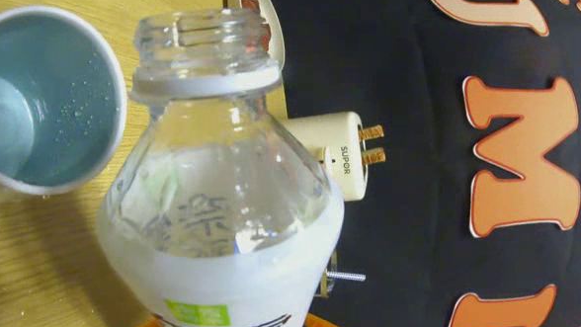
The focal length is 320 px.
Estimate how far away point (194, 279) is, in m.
0.066
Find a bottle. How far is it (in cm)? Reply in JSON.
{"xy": [222, 203], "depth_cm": 6.9}
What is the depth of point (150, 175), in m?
0.072
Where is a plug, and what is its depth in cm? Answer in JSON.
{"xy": [333, 133], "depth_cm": 38.1}
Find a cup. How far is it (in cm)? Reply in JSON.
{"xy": [17, 128], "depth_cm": 16.3}
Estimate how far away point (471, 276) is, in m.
0.527
